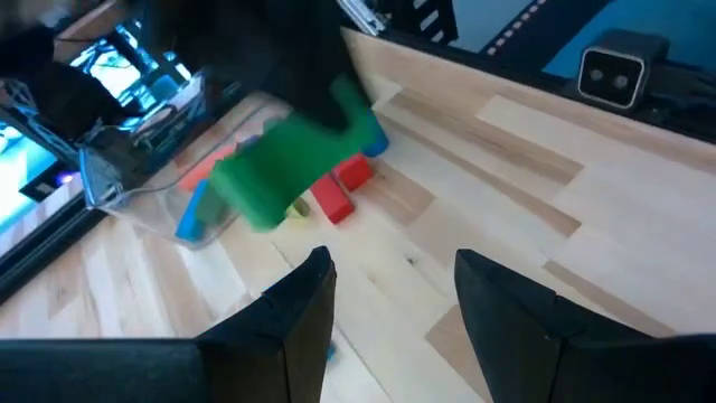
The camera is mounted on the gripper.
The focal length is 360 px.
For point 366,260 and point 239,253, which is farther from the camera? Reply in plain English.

Point 239,253 sits farther back.

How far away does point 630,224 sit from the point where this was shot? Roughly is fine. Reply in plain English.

Close to 24 centimetres.

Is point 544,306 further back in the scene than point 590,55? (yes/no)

No.

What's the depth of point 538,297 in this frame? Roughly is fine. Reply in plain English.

The camera is 7 centimetres from point 538,297.

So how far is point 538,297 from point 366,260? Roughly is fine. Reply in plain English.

approx 23 centimetres

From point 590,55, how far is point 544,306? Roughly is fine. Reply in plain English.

It's about 27 centimetres.

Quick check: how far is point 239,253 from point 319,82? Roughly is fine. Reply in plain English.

My estimate is 27 centimetres.

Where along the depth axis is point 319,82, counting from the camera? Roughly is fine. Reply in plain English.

I'd say 13 centimetres.

